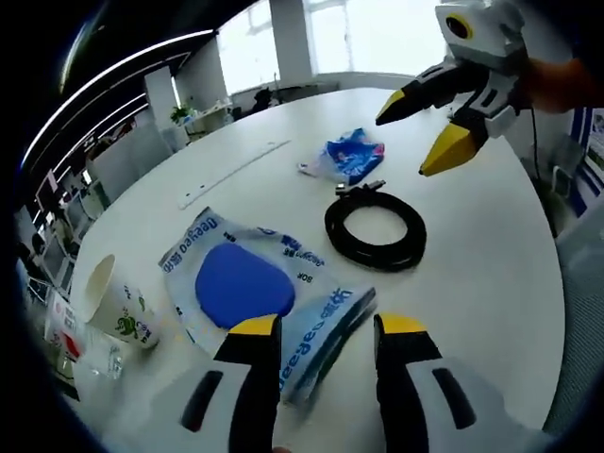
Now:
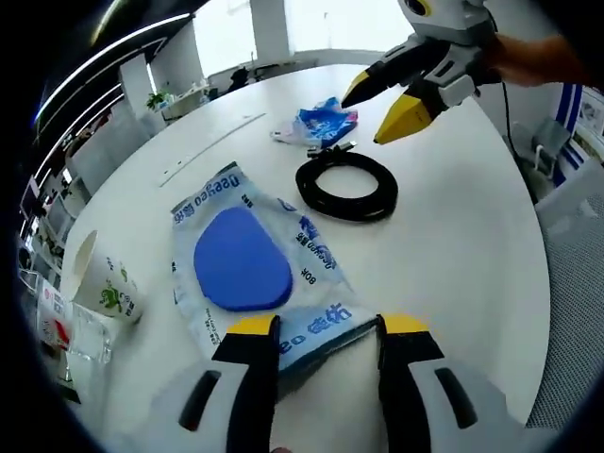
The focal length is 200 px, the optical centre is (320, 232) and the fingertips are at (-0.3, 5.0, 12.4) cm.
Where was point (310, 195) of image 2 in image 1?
[337, 239]
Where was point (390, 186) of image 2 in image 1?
[419, 231]
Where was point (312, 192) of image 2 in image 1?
[340, 235]
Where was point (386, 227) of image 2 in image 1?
[413, 276]
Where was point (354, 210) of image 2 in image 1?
[381, 258]
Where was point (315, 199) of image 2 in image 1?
[343, 243]
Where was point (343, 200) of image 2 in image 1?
[371, 246]
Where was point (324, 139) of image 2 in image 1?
[351, 175]
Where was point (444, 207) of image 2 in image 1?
[469, 251]
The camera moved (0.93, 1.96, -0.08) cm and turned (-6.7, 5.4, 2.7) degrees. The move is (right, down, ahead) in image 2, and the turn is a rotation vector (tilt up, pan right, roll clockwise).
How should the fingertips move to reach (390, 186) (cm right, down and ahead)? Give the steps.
In image 1: (419, 231)
Lens distortion: too large to triangulate
Depth ≈ 19.0 cm
Right of the camera ≈ 7.0 cm
Down from the camera ≈ -4.7 cm
Offset = (right, down, depth) - fingertips = (7.0, -4.7, 19.0) - (-0.3, 5.0, 12.4) = (7.3, -9.7, 6.6) cm
Between the fingers? no
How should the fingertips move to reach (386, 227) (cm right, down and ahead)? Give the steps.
In image 1: (413, 276)
Lens distortion: too large to triangulate
Depth ≈ 17.0 cm
Right of the camera ≈ 5.8 cm
Down from the camera ≈ -0.4 cm
Offset = (right, down, depth) - fingertips = (5.8, -0.4, 17.0) - (-0.3, 5.0, 12.4) = (6.1, -5.4, 4.6) cm
Between the fingers? no
